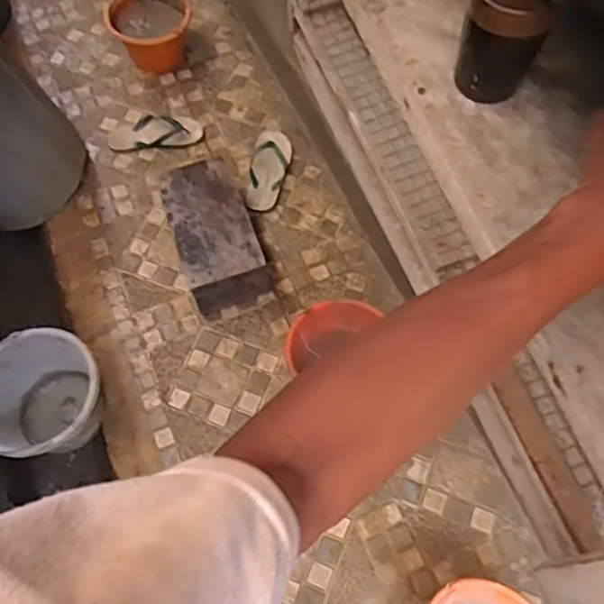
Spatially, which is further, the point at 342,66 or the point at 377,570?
the point at 377,570

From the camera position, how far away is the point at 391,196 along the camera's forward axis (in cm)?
53.6

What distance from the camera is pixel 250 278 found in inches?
59.58

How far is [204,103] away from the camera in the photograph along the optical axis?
5.876 feet

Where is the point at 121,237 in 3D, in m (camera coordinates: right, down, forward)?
(-0.458, -0.163, 1.633)

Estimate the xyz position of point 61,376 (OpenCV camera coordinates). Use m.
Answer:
(-0.555, 0.172, 1.489)

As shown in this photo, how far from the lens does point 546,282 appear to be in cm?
34.8

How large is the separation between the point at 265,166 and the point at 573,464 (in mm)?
1360

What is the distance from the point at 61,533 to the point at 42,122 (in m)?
1.439

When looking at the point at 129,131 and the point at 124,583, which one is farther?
the point at 129,131

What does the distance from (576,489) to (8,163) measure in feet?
4.664

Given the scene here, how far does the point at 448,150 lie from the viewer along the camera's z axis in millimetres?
496

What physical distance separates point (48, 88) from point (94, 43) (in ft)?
0.639

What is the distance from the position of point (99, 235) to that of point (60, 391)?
404 millimetres

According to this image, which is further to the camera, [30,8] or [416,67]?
[30,8]

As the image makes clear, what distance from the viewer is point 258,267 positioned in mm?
1473

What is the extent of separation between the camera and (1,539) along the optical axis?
202 millimetres

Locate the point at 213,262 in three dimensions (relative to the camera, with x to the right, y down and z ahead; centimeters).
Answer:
(-20.0, -8.8, 145.3)

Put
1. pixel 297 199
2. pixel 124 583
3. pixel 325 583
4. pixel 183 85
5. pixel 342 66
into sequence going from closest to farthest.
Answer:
pixel 124 583 < pixel 342 66 < pixel 325 583 < pixel 297 199 < pixel 183 85

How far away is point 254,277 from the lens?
1532 millimetres

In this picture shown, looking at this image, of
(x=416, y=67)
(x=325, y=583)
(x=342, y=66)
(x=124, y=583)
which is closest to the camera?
(x=124, y=583)

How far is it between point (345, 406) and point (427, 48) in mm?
343

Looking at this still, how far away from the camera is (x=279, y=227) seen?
5.366 feet
